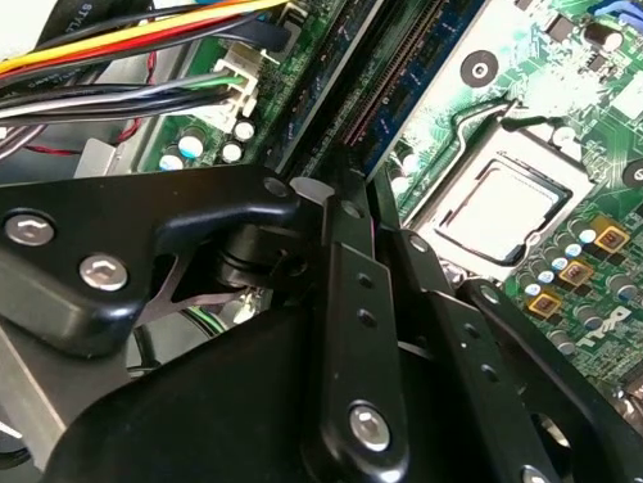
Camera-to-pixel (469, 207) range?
approx. 181 millimetres
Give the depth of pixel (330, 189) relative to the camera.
approx. 138 millimetres
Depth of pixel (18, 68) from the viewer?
approx. 105 millimetres
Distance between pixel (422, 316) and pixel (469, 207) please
approx. 87 millimetres
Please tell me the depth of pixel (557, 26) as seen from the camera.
approx. 150 millimetres
